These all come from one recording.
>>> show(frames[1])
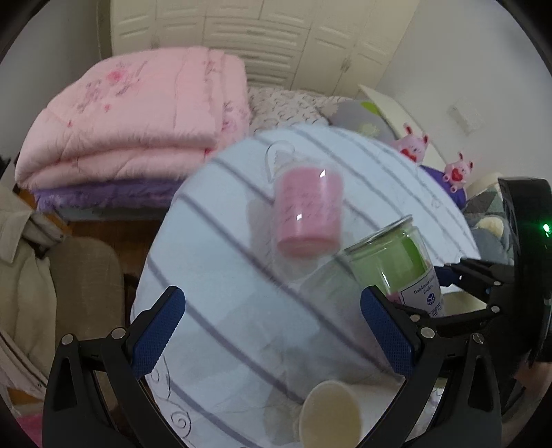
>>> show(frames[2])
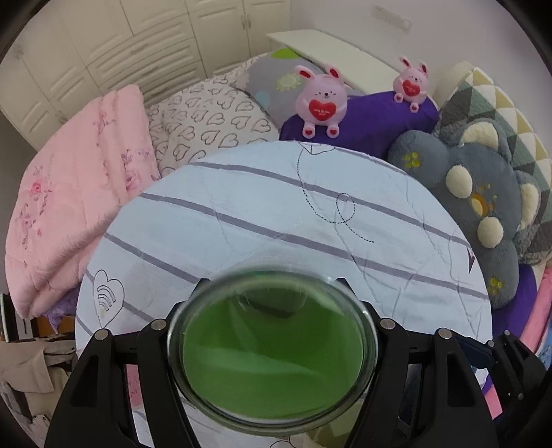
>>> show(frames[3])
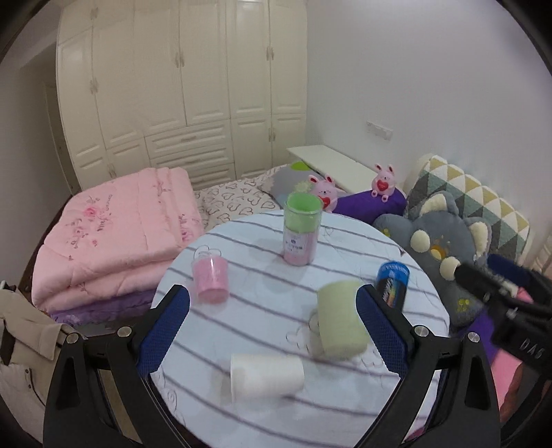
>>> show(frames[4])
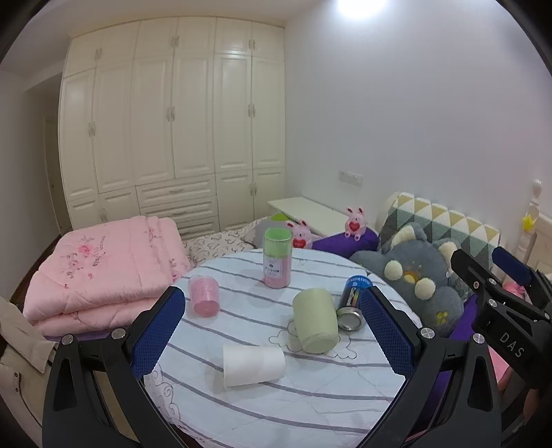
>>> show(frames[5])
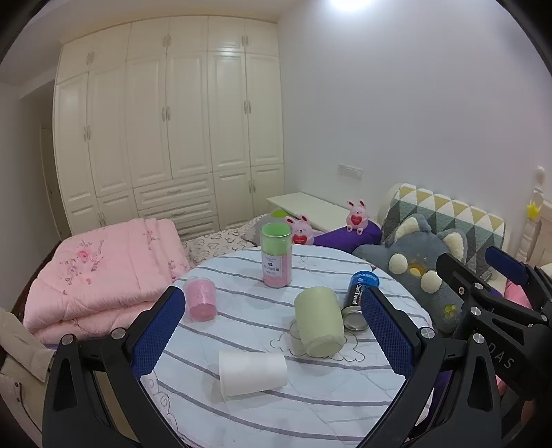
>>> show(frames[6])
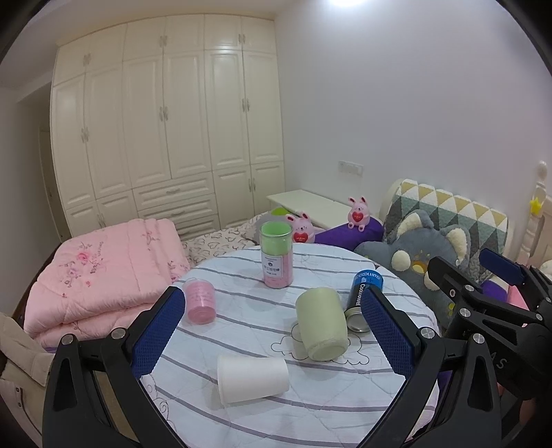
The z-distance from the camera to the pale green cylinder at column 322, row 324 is 27.3 centimeters.
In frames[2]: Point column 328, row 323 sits 7.7 centimeters from the camera.
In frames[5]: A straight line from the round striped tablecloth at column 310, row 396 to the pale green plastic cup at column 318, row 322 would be 11.5 centimeters long.
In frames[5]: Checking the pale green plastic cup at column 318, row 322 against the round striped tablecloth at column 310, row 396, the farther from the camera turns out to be the pale green plastic cup.
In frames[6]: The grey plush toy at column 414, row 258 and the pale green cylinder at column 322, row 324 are 69.3 centimeters apart.
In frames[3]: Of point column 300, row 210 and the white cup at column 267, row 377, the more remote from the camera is point column 300, row 210.
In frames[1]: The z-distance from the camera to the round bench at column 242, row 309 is 15.9 centimeters.
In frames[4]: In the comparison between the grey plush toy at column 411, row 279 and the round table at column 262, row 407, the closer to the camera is the round table.
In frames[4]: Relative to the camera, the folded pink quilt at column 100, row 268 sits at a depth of 73.8 centimeters.
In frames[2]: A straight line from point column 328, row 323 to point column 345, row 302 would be 1.1 centimeters long.
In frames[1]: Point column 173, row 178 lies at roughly 58.6 centimeters from the camera.
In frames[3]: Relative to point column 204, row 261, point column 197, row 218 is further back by 66.9 centimeters.
